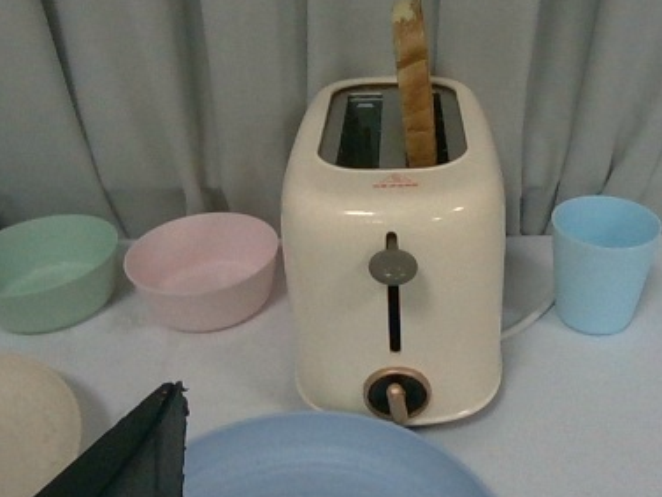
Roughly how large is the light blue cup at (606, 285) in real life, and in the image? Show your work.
Physical size ≈ 10.1 cm
Edge pixels: (606, 197), (606, 334)
Apparent size = 334 - 197 = 137 px
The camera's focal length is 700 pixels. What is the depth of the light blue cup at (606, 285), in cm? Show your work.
Distance = focal length × physical size / apparent size = 700 × 10.1 / 137 = 51.6 cm
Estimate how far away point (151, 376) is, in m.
0.485
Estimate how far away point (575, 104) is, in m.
0.549
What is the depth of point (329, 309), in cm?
38.6
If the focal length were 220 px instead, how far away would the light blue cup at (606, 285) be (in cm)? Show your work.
Distance = focal length × physical size / apparent size = 220 × 10.1 / 137 = 16.2 cm
